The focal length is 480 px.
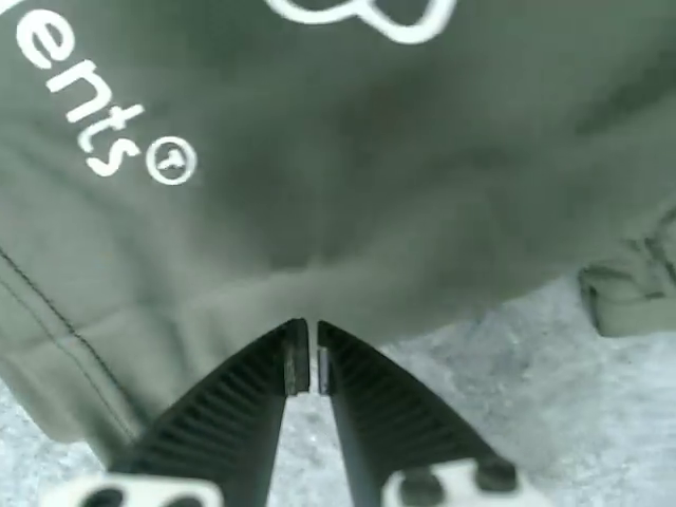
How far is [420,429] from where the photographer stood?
0.090m

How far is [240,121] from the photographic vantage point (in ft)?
0.441

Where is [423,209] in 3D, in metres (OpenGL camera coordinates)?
(0.026, 0.014, -0.145)

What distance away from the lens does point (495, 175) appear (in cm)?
14.0

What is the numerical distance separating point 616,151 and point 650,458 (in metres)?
0.157

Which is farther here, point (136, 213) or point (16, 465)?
point (16, 465)

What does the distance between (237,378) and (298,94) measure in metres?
0.077

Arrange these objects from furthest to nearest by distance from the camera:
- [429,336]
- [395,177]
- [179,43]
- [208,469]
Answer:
[429,336] → [395,177] → [179,43] → [208,469]

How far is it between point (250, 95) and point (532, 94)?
0.256 ft

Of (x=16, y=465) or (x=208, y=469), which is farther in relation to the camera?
(x=16, y=465)

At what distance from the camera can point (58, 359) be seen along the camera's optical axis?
0.171 metres

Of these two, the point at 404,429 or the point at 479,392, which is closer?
the point at 404,429

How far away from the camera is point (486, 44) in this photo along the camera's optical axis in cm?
12.7

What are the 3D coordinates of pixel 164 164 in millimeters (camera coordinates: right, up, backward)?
(-50, 26, -139)

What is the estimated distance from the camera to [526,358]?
183 mm

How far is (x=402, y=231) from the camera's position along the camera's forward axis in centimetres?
14.8

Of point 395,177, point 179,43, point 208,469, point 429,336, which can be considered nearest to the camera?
point 208,469

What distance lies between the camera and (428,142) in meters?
0.140

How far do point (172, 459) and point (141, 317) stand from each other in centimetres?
9.1

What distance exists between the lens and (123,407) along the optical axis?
0.184 metres

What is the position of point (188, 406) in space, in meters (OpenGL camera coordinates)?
(-0.030, -0.030, -0.096)

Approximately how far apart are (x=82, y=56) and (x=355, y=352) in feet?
0.340

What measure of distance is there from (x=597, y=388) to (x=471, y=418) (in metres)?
0.051
